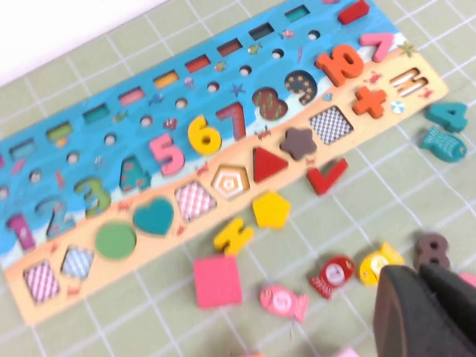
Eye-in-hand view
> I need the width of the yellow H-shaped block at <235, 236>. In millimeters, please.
30 millimeters.
